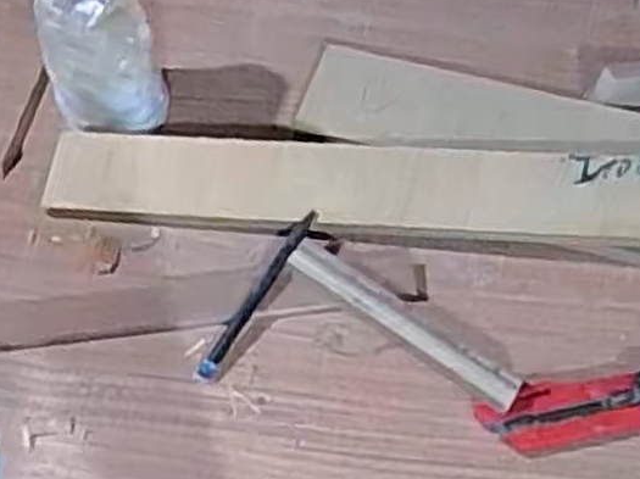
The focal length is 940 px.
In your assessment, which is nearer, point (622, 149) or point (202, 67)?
point (622, 149)

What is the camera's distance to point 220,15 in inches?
25.63

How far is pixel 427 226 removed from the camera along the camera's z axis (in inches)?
20.76

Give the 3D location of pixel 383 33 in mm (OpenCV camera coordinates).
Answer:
(43, -139, 628)

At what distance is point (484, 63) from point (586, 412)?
235 millimetres

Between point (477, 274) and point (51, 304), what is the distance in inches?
9.24

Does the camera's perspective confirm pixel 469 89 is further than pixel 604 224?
Yes

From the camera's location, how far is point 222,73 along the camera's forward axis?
0.612m

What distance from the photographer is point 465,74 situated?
0.594 meters

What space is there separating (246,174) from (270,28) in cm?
13.6

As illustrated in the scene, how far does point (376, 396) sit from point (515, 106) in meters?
0.202

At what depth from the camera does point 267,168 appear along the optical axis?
0.544 meters

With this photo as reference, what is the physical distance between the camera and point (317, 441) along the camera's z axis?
0.490 meters

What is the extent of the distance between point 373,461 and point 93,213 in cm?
21.5

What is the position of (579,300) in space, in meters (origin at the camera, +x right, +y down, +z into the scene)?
(0.146, 0.034, 0.524)

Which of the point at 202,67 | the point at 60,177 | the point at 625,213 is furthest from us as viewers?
the point at 202,67

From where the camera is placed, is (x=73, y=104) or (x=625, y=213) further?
(x=73, y=104)

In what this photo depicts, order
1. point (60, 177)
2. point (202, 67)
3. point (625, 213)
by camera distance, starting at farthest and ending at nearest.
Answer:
1. point (202, 67)
2. point (60, 177)
3. point (625, 213)

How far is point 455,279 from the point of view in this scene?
20.99 inches

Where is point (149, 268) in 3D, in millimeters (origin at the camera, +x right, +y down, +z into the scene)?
(-95, 16, 543)

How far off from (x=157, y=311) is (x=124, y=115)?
12.4 centimetres

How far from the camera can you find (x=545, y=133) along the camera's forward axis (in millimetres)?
554

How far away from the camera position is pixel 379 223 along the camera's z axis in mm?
530
